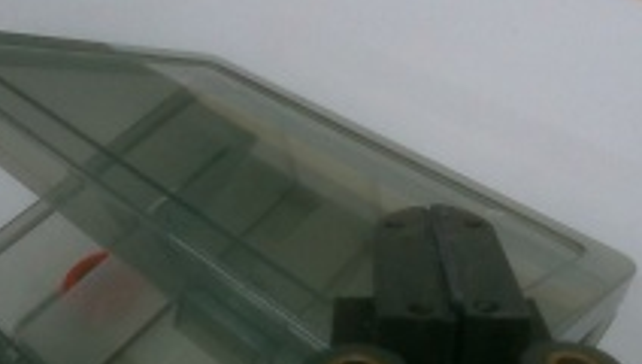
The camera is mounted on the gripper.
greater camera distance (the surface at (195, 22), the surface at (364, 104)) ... The surface at (195, 22)
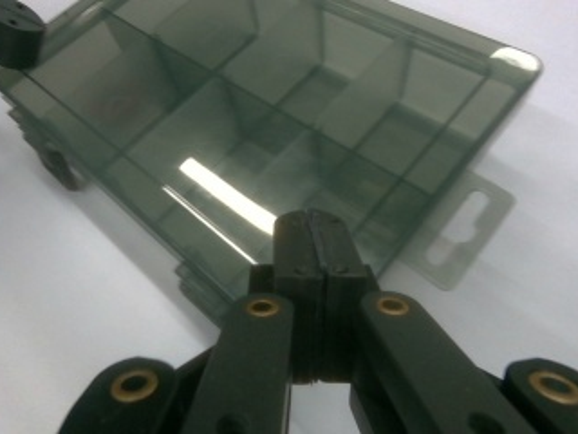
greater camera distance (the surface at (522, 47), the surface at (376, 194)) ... The surface at (522, 47)
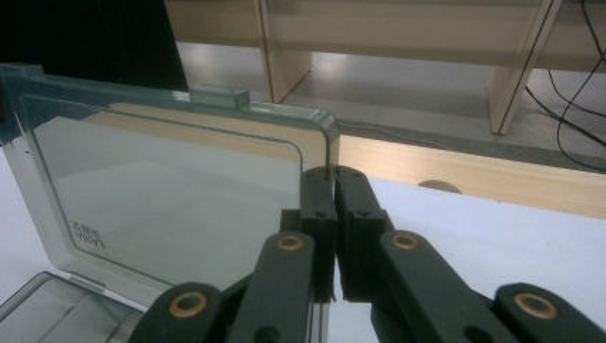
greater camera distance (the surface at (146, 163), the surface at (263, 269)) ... The surface at (146, 163)
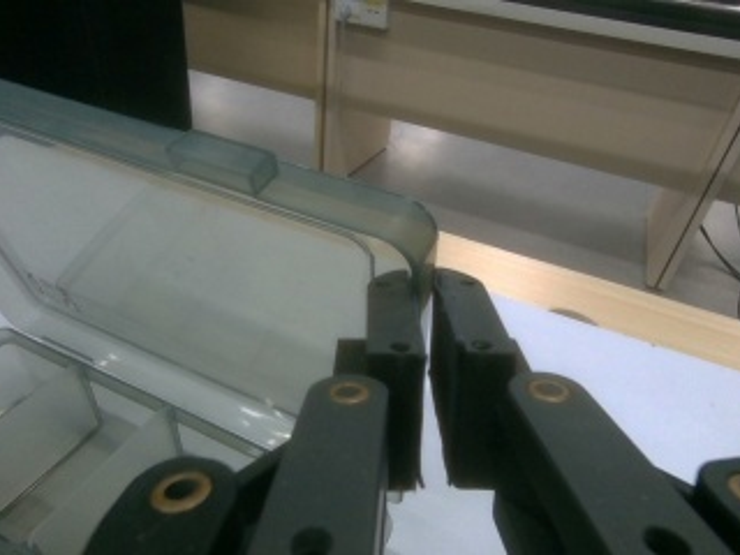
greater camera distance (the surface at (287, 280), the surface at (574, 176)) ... The surface at (574, 176)
